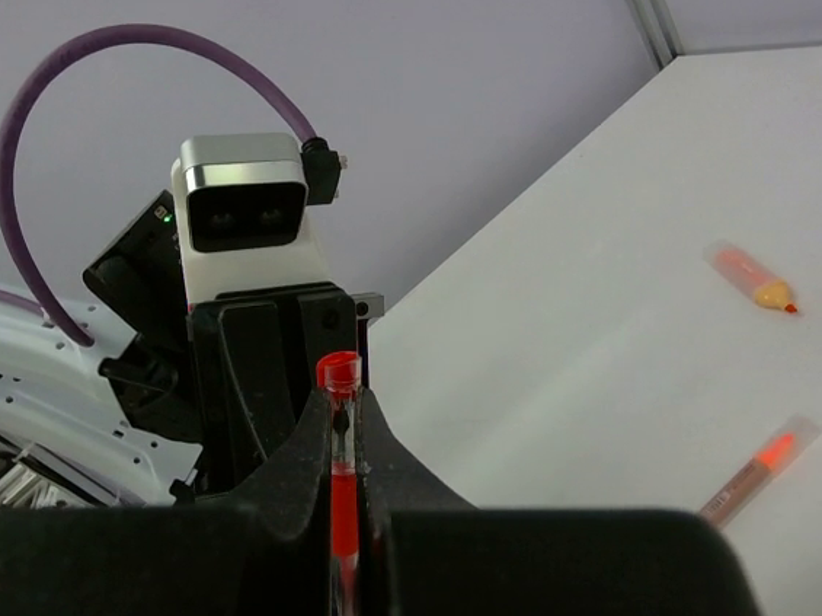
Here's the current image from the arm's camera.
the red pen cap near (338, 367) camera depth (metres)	0.141
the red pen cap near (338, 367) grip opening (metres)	0.011
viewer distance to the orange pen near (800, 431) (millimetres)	346
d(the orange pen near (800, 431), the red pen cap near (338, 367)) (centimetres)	35.0
